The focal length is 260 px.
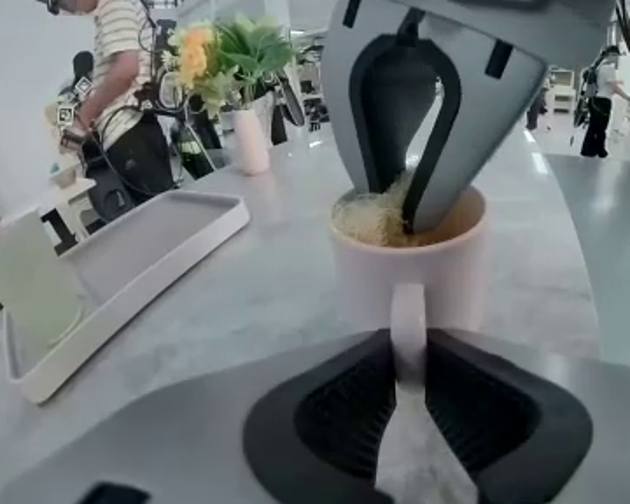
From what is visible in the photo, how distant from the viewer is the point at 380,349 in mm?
96

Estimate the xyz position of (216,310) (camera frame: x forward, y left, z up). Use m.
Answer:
(0.238, 0.085, -0.051)

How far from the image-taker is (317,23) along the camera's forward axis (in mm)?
3339

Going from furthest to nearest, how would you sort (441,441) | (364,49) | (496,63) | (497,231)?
(497,231), (441,441), (364,49), (496,63)

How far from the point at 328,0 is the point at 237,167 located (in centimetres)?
439.9

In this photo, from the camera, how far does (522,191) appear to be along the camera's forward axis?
0.262 metres

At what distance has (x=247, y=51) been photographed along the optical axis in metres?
0.383

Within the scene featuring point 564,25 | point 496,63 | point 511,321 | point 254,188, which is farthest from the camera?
point 254,188

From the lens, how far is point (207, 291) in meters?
0.262

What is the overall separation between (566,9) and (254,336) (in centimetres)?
24.4

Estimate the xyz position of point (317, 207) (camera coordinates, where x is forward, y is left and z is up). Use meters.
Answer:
(0.353, -0.002, 0.058)

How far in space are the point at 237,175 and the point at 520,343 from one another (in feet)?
1.829

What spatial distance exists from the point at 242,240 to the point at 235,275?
0.215ft

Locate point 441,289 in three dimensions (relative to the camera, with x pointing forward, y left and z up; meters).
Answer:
(0.110, -0.055, -0.019)

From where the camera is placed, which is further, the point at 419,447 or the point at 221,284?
the point at 221,284

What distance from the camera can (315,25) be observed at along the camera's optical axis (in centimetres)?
335.6

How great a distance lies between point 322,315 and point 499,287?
0.137 m

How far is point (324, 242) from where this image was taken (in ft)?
0.927

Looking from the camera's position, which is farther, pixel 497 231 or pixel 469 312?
pixel 497 231

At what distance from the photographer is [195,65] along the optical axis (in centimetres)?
36.4

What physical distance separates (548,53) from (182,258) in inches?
12.79

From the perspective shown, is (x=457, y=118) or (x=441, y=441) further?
(x=441, y=441)

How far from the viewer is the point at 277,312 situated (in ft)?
0.720
